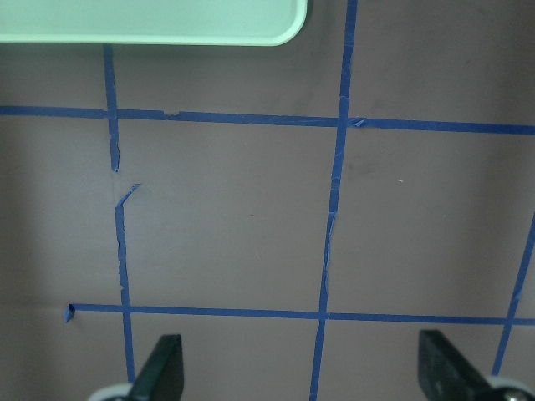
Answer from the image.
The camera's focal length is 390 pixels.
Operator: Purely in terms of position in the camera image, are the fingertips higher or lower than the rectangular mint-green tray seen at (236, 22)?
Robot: lower
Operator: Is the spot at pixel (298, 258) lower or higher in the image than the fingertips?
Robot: higher
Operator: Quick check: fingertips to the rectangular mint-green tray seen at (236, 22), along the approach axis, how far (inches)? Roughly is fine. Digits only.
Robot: 9
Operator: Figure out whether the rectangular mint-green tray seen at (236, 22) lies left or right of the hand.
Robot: left
